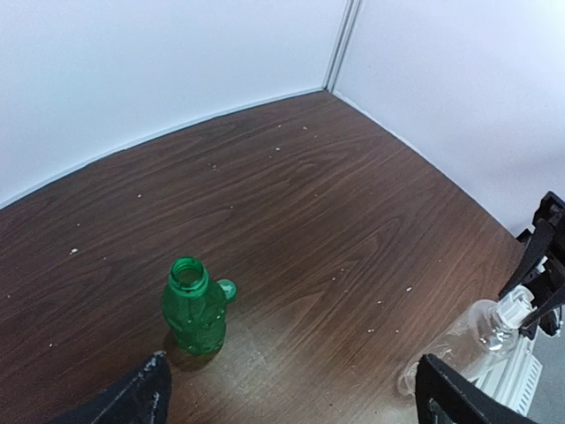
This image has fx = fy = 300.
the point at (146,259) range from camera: 37 centimeters
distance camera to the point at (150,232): 40 centimeters
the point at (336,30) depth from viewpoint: 71 centimeters
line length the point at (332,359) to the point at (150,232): 31 centimeters
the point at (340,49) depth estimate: 76 centimeters
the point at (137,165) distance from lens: 48 centimeters
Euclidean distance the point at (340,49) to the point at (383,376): 82 centimeters
